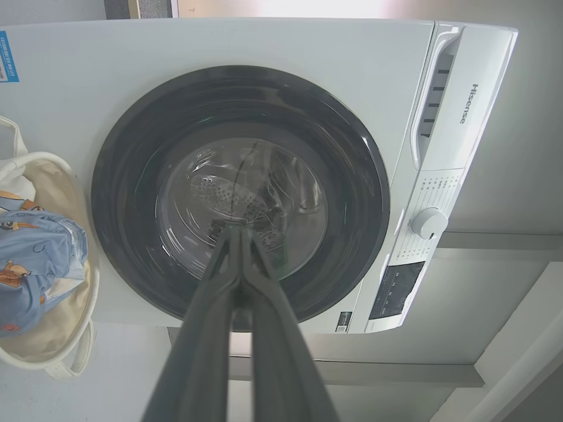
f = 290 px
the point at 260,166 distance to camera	493mm.
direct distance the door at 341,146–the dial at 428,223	220mm.
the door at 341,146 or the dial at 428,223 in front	The door.
